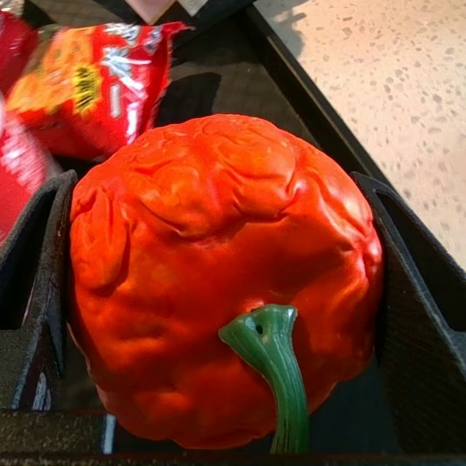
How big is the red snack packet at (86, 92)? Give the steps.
True size ≈ 6.7 cm
Opposite edges: (65, 155), (110, 24)
Size in pixels = √((110 − 65)² + (155 − 24)²) = 139 px
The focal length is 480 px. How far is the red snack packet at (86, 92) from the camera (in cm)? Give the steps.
Depth = focal length × true size / size in pixels = 480 × 6.7 / 139 = 23.1 cm
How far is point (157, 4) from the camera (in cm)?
26.5
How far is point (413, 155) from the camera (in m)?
0.22
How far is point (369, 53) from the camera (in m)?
0.26
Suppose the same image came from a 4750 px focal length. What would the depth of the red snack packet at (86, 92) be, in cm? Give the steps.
Depth = focal length × true size / size in pixels = 4750 × 6.7 / 139 = 229.0 cm
